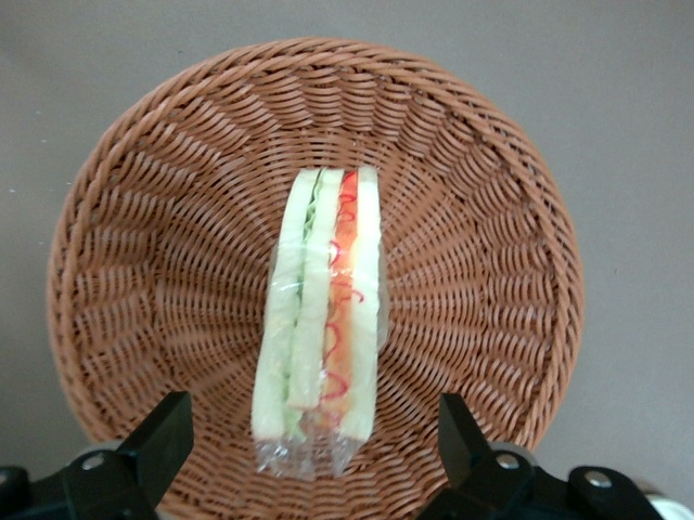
What is the true 3D distance from the sandwich @ <322, 314> to the spot at <140, 309>? In cm, please.
14.6 centimetres
What is the true 3D distance from the spot at <587, 22> to the reddish-brown wicker basket @ <142, 217>? In cm, please.
30.3 centimetres
What is the true 3D distance from the spot at <534, 258> to the spot at <447, 386>? In cm, please.
10.3 centimetres
What is the true 3D distance from the spot at <499, 269> to the spot at <522, 343>? In cm, please.
4.8 centimetres
Is the sandwich @ <322, 314> or the reddish-brown wicker basket @ <142, 217> the nearer one?
The sandwich
